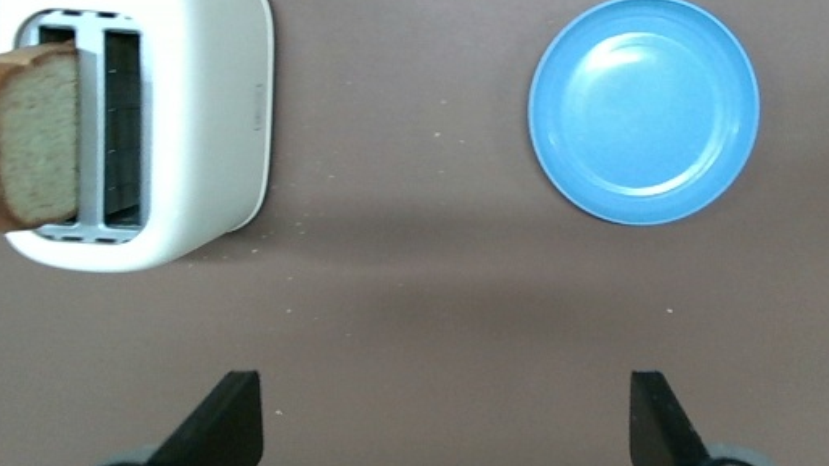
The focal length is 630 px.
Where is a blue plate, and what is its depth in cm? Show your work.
Position in the image: (645, 87)
Endpoints: (529, 110), (758, 110)
Span in the image = 758 − 529 = 229 px
Physical span ≈ 19.9 cm
Distance from the camera = focal length × physical span / span in the image = 630 × 19.9 / 229 = 54.7 cm
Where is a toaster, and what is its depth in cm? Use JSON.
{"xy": [171, 28], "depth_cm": 39.3}
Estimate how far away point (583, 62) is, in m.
0.545
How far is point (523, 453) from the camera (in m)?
0.596
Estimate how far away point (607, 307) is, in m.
0.581
